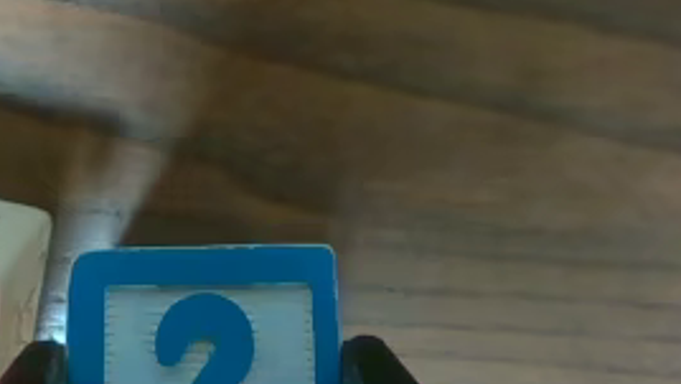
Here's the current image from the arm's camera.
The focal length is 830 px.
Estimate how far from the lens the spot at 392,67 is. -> 5 inches
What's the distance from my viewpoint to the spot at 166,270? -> 3 inches
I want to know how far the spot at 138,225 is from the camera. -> 5 inches
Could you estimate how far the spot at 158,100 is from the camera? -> 5 inches
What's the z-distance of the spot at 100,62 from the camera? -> 5 inches
